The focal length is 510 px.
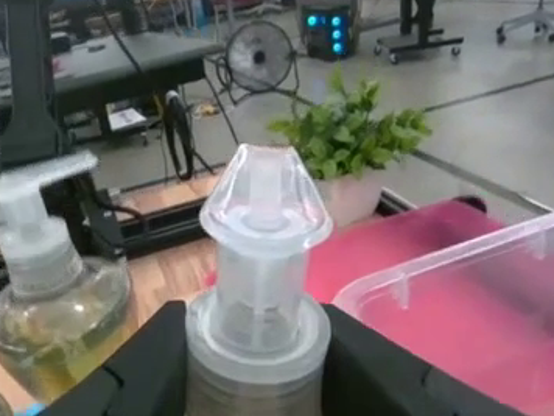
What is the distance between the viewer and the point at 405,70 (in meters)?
4.407

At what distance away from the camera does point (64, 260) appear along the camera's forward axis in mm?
187

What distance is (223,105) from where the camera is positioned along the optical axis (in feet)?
13.235

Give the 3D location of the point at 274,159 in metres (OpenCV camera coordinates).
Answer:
(-0.001, -0.009, 0.092)

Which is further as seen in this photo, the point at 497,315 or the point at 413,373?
the point at 497,315

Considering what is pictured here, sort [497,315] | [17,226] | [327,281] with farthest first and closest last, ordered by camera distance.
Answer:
[327,281], [497,315], [17,226]

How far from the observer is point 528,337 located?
1.028ft

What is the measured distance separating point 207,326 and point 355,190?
50.6 cm

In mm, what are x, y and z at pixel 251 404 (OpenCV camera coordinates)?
(-4, 34, 85)

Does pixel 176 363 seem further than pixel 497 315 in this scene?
No

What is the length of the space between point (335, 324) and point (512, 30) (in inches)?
217.26

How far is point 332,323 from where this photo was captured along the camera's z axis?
94 millimetres

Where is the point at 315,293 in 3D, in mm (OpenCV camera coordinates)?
(34, 80, 471)

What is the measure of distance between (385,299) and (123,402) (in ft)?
0.727

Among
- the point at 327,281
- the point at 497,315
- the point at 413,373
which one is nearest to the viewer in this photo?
the point at 413,373

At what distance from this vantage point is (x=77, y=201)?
1.796 ft

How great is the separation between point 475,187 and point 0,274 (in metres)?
2.306

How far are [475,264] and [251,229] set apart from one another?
236 mm

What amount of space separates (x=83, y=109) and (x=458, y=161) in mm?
2251

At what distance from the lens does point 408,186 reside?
101.73 inches

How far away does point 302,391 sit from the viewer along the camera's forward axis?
0.087 metres

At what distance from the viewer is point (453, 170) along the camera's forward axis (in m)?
2.679

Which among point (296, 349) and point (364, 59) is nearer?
point (296, 349)
